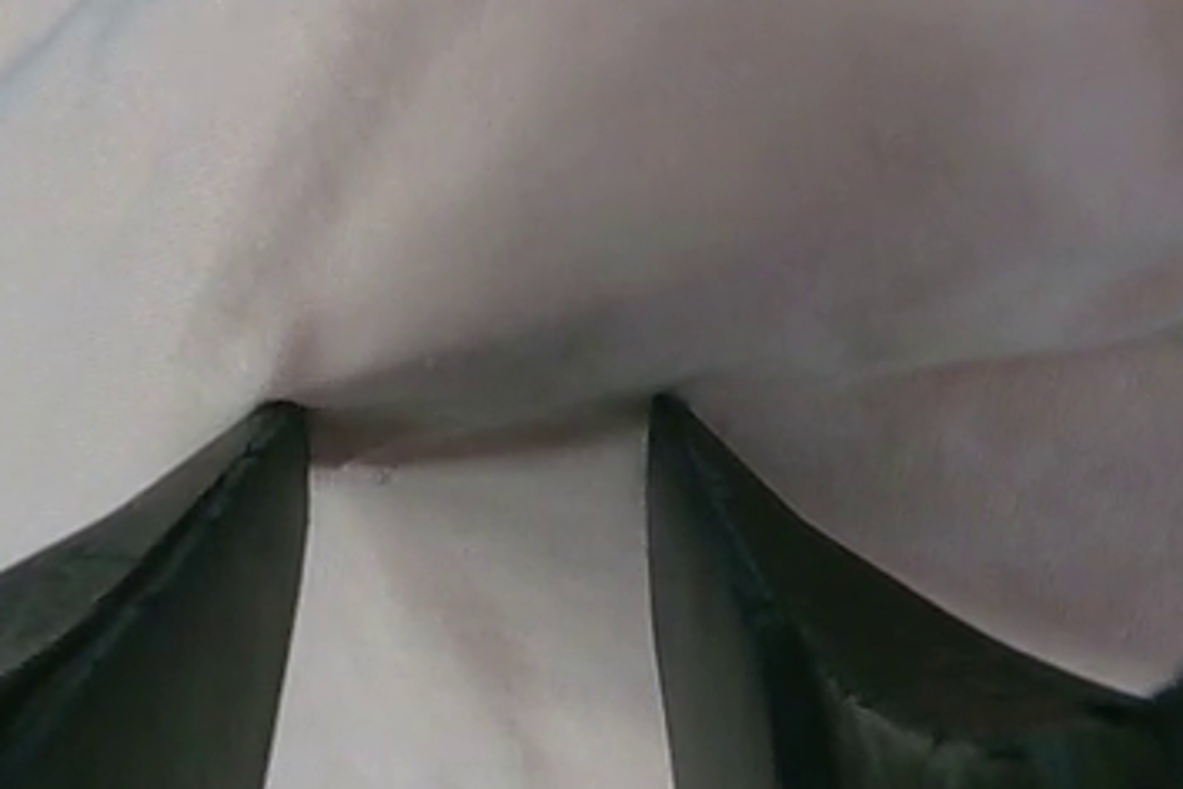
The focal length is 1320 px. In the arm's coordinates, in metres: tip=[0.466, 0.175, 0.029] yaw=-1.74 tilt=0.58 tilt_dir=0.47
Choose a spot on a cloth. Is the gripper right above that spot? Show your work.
Cloth: pixel (940, 1)
Spot straight below the gripper: (482, 420)
Offset right in the image ≈ 0.045 m
Offset up in the image ≈ 0.052 m
Image right, in the arm's axes = (cos(yaw), sin(yaw)) = (cos(-1.74), sin(-1.74)) = (-0.168, -0.986)
Image up, in the arm's axes = (-sin(yaw), cos(yaw)) = (0.986, -0.168)
Move = offset right × image right + offset up × image up = 0.045 × (-0.168, -0.986) + 0.052 × (0.986, -0.168) = (0.044, -0.053) m
New position = tip + move = (0.466, 0.175) + (0.044, -0.053) = (0.510, 0.122) m
Distance to move = √(0.044² + (-0.053)²) = 0.069 m
Lined up (within 0.02 m)? 0.069 ≥ 0.02, so no
